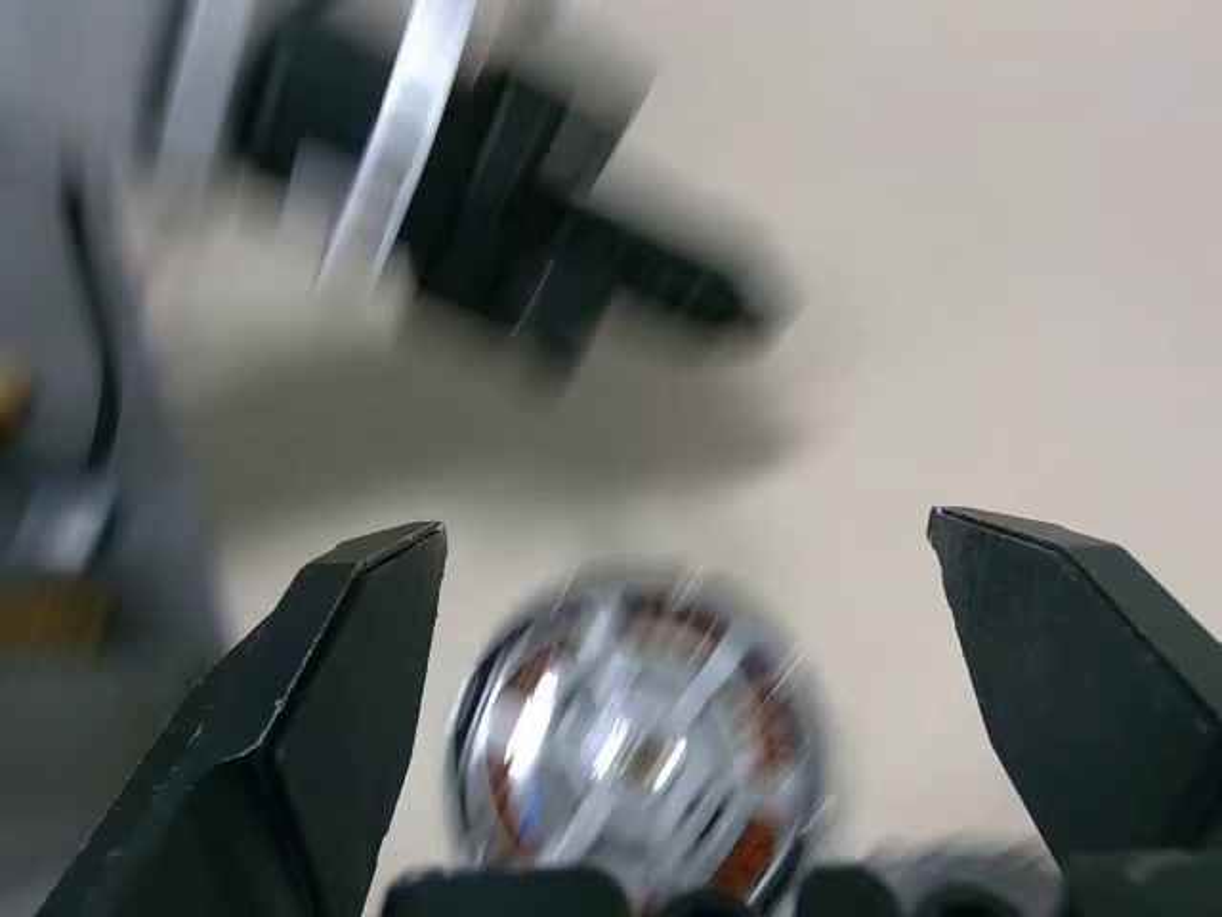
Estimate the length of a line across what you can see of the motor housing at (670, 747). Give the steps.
True size ≈ 9.7 cm
Opposite edges: (463, 690), (823, 790)
Apparent size = √((823 - 463)² + (790 - 690)²) = 374 px
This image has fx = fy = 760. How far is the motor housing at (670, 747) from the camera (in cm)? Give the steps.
Depth = focal length · true size / apparent size = 760 · 9.7 / 374 = 19.7 cm
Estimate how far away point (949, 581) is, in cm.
9.6
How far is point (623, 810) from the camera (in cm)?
19.2
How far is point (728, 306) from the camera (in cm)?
18.4
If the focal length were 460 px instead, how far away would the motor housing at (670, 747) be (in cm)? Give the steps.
Depth = focal length · true size / apparent size = 460 · 9.7 / 374 = 11.9 cm
